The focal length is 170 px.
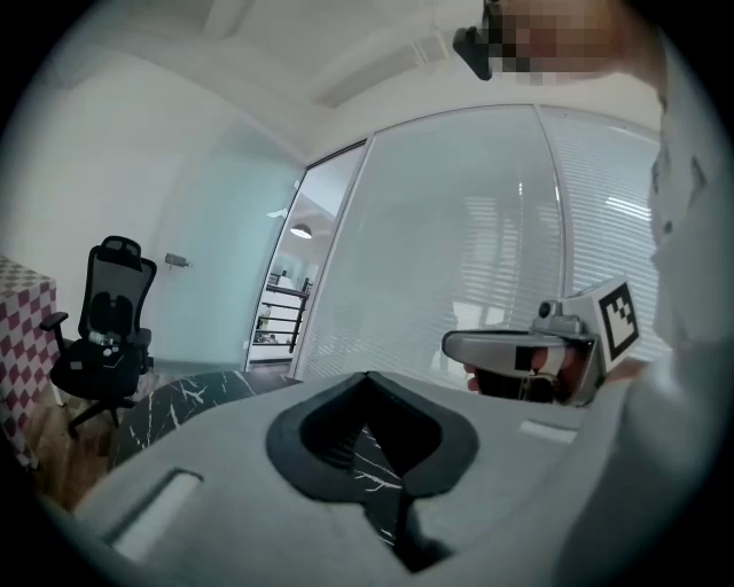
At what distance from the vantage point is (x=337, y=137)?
55.05 inches

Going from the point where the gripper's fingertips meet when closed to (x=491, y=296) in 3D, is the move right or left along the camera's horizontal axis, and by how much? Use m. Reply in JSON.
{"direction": "right", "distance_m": 0.424}

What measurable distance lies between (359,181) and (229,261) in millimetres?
1313

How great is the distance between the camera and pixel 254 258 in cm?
150.6

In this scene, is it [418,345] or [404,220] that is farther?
[404,220]

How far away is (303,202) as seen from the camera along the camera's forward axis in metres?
2.210

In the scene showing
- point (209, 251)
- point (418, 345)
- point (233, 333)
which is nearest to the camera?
point (418, 345)

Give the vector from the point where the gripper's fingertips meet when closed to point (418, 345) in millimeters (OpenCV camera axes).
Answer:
(191, 161, 519)

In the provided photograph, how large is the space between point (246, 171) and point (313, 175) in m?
0.762

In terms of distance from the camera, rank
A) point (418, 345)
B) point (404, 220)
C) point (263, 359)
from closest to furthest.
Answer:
point (418, 345) < point (404, 220) < point (263, 359)

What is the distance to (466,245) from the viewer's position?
601 millimetres

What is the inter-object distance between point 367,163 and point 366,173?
108 millimetres

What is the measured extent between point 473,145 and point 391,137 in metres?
0.601

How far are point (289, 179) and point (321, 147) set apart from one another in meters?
0.505

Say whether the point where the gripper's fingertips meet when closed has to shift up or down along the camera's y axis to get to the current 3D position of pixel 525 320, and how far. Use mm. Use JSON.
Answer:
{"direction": "down", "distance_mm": 47}

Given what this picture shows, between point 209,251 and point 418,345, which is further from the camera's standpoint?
point 209,251

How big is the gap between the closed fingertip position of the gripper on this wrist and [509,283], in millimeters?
618

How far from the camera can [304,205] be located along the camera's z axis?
255.3cm

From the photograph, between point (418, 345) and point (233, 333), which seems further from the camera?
point (233, 333)

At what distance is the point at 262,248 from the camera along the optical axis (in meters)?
1.550

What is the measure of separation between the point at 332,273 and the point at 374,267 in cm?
28.5

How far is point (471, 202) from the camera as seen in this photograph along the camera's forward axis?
61.0 cm

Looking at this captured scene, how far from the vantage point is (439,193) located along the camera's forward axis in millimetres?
701

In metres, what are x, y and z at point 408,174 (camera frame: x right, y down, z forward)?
(0.231, -0.621, 0.819)

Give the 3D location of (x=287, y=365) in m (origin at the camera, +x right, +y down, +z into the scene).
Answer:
(-1.096, 1.053, 2.178)

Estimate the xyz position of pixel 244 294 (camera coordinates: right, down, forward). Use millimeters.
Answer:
(-1190, 43, 1500)

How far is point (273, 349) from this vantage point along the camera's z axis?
7.012 feet
